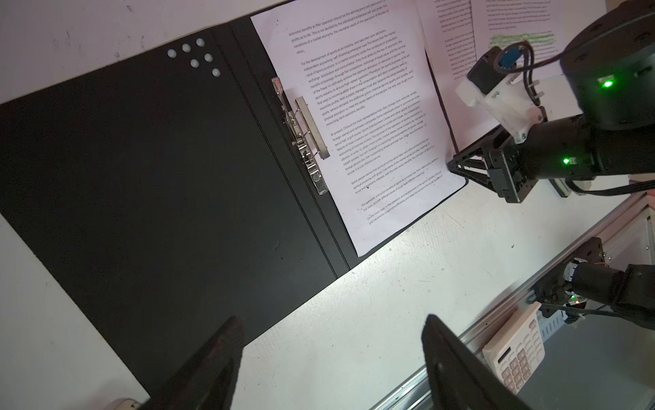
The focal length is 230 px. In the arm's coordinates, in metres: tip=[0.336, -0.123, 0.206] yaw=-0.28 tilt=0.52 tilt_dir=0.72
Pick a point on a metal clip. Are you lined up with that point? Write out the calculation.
Metal clip: pixel (299, 141)
Spot straight below the gripper: (278, 241)
Gap right in the picture ~ 0.024 m
Gap up in the picture ~ 0.112 m
Picture right, in the arm's axes = (cos(yaw), sin(yaw)) = (cos(-0.28), sin(-0.28)) = (0.961, -0.276)
Picture up, in the arm's axes = (-sin(yaw), cos(yaw)) = (0.276, 0.961)
Move = gap right * picture right + gap up * picture up = 0.024 * (0.961, -0.276) + 0.112 * (0.276, 0.961) = (0.054, 0.101) m
Goal = tip + move = (0.336, -0.123) + (0.054, 0.101) = (0.390, -0.022) m
Distance to move = sqrt(0.054**2 + 0.101**2) = 0.115 m
Lined up (within 0.02 m)? 0.115 >= 0.02, so no
